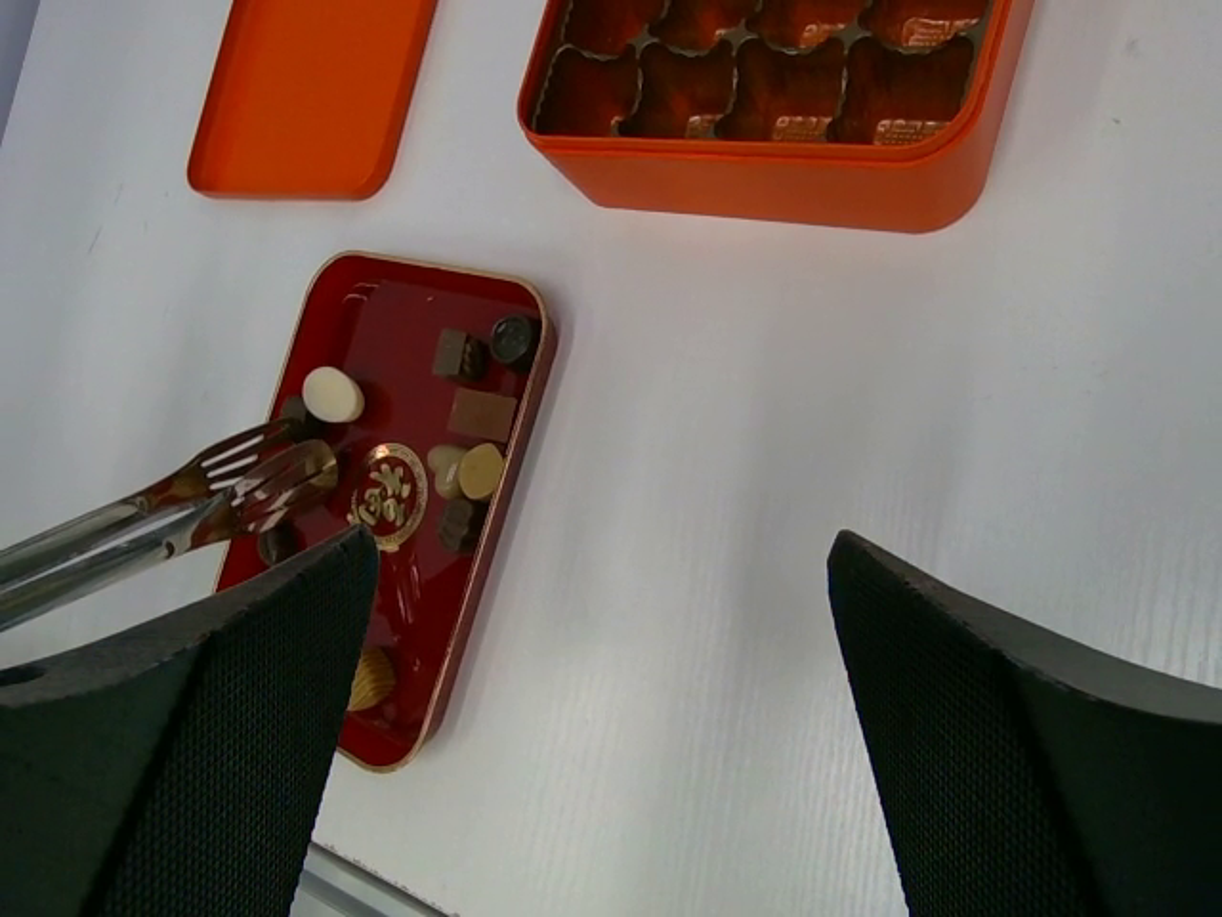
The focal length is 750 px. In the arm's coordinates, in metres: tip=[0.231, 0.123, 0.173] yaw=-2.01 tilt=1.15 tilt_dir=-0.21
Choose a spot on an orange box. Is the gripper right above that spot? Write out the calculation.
Orange box: at (684, 125)
Going straight down, the gripper lands at: (800, 586)
Offset right in the image ≈ -0.035 m
Offset up in the image ≈ 0.202 m
Image right, in the arm's axes = (cos(yaw), sin(yaw)) = (cos(-2.01), sin(-2.01)) = (-0.425, -0.905)
Image up, in the arm's axes = (-sin(yaw), cos(yaw)) = (0.905, -0.425)
Move = offset right × image right + offset up × image up = -0.035 × (-0.425, -0.905) + 0.202 × (0.905, -0.425) = (0.198, -0.054) m
Target = tip + move = (0.231, 0.123) + (0.198, -0.054) = (0.429, 0.069) m
Distance to move = √(0.198² + (-0.054)²) = 0.205 m
Lined up (within 0.02 m)? 0.205 ≥ 0.02, so no
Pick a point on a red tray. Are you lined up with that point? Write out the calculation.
Red tray: at (375, 314)
Going straight down, the gripper lands at: (800, 586)
Offset right in the image ≈ -0.226 m
Offset up in the image ≈ 0.154 m
Image right, in the arm's axes = (cos(yaw), sin(yaw)) = (cos(-2.01), sin(-2.01)) = (-0.425, -0.905)
Image up, in the arm's axes = (-sin(yaw), cos(yaw)) = (0.905, -0.425)
Move = offset right × image right + offset up × image up = -0.226 × (-0.425, -0.905) + 0.154 × (0.905, -0.425) = (0.235, 0.139) m
Target = tip + move = (0.231, 0.123) + (0.235, 0.139) = (0.466, 0.262) m
Distance to move = √(0.235² + 0.139²) = 0.273 m
Lined up (within 0.02 m)? 0.273 ≥ 0.02, so no
